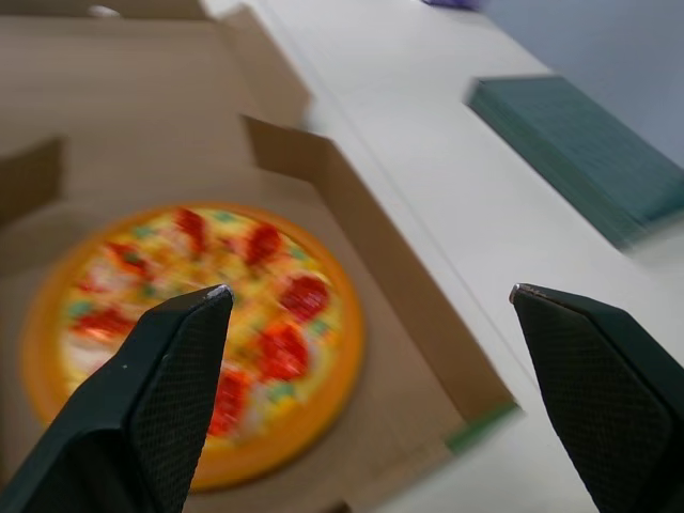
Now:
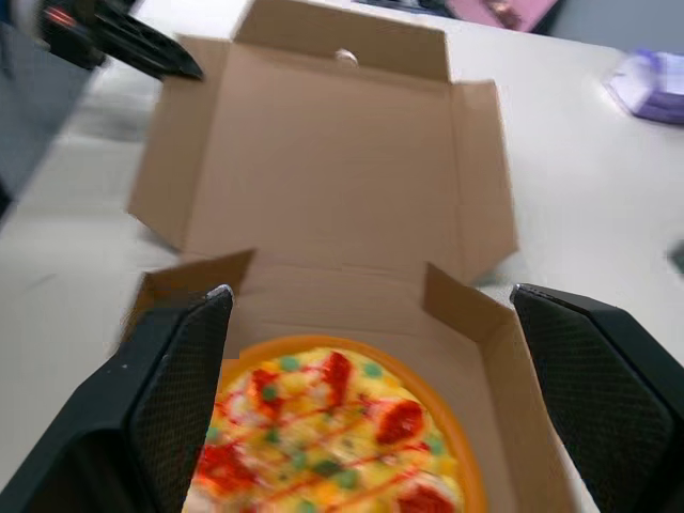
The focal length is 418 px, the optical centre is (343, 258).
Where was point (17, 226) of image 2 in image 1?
out of view
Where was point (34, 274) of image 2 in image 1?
out of view
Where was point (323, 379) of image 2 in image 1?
[189, 241]
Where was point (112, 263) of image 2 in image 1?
out of view
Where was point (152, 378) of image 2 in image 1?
on the gripper
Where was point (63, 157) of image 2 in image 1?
out of view
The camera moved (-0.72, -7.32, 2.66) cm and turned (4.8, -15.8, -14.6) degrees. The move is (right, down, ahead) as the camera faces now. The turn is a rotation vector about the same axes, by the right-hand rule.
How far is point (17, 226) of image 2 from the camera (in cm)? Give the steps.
Same point in image 1: out of view, so can't triangulate
Depth by eye ≈ 29.5 cm
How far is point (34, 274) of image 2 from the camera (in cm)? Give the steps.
Same point in image 1: out of view, so can't triangulate
Depth by eye ≈ 27.4 cm
